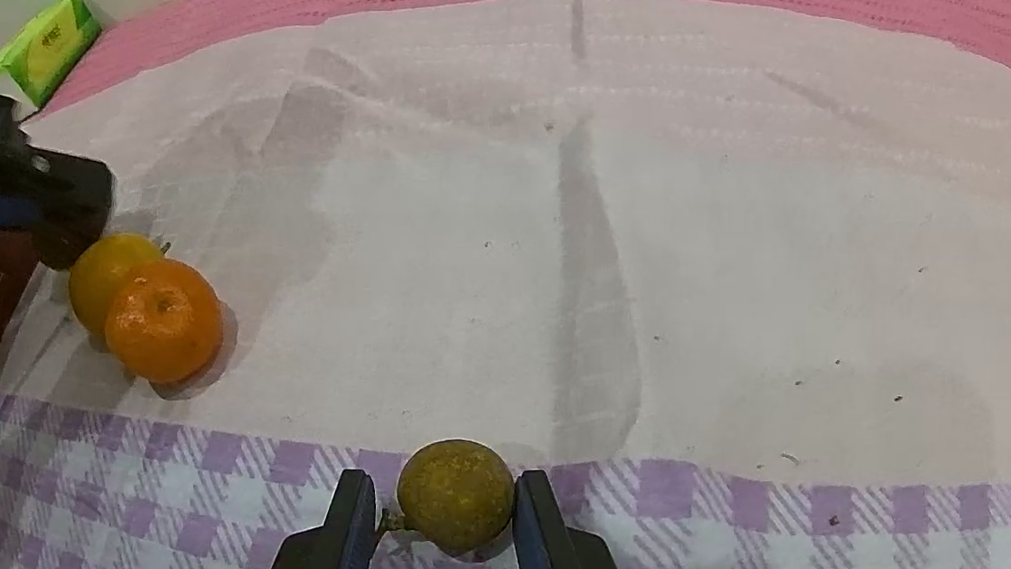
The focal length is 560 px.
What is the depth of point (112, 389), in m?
0.176
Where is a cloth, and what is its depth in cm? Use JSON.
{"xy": [778, 234], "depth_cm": 14.5}
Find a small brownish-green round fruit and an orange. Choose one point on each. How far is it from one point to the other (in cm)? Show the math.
Small brownish-green round fruit: at (456, 488), depth ≈ 11.1 cm
Orange: at (165, 320), depth ≈ 15.1 cm
Offset in the image plane ≈ 9.2 cm
Depth offset = 15.1 - 11.1 = 4.0 cm
Distance = √(offset in the image plane² + depth offset²) = √(9.2² + 4.0²) = 10.0 cm
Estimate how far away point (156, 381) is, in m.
0.160
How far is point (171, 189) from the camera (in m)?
0.227
